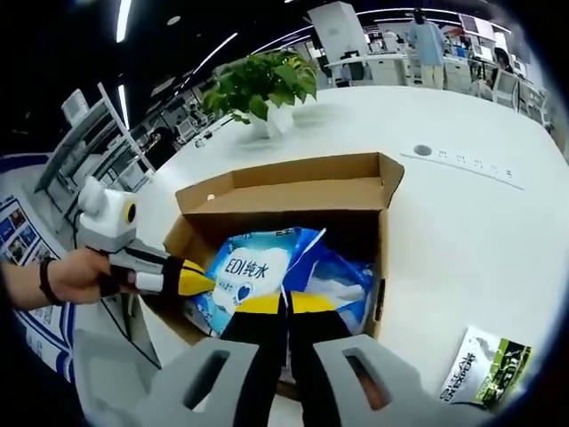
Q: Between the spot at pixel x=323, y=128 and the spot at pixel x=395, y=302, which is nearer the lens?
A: The spot at pixel x=395, y=302
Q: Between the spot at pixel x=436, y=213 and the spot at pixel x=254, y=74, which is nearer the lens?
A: The spot at pixel x=436, y=213
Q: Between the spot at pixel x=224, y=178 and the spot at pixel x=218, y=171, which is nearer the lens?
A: The spot at pixel x=224, y=178
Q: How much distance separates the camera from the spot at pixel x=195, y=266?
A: Roughly 0.212 m
